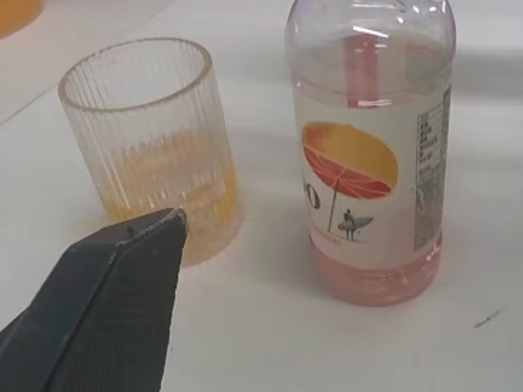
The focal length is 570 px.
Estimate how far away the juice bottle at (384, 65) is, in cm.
19.9
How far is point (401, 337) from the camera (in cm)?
23.5
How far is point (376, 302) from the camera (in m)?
0.25
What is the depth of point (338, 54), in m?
0.19
